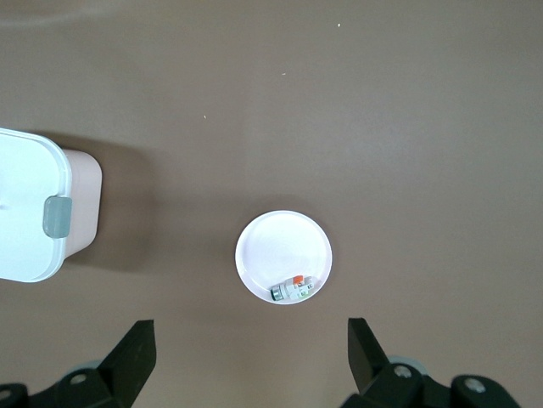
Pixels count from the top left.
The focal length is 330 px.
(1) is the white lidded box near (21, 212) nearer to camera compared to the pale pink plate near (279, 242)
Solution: Yes
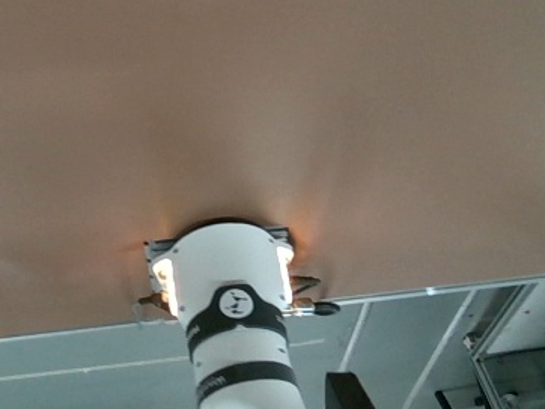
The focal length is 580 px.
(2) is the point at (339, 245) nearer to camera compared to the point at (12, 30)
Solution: No
